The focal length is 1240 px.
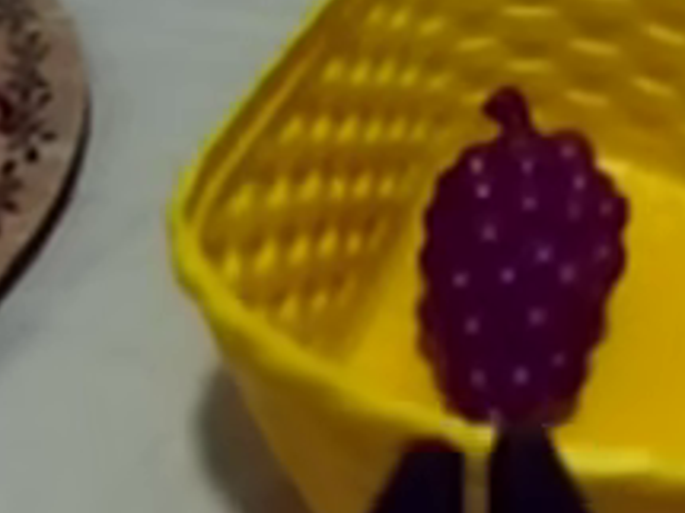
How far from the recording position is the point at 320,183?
0.361 meters

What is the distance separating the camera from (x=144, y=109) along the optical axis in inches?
18.76

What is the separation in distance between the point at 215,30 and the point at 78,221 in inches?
4.65

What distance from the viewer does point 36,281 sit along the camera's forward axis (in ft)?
1.364

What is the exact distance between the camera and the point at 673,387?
15.14 inches

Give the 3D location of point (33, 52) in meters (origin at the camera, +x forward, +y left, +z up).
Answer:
(0.482, 0.125, 0.080)

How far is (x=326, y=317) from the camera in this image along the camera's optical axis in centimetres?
37.9

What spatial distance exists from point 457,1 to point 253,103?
12.5 centimetres

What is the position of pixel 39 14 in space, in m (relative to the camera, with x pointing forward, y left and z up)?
(0.499, 0.127, 0.099)

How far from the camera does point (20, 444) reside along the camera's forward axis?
14.58 inches

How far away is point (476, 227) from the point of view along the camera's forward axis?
1.198 feet

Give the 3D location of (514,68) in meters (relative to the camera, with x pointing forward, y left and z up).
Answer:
(0.436, -0.061, 0.067)

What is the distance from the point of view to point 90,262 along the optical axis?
422 mm

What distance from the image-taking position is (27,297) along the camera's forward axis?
0.410m

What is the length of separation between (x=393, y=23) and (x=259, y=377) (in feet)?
0.530
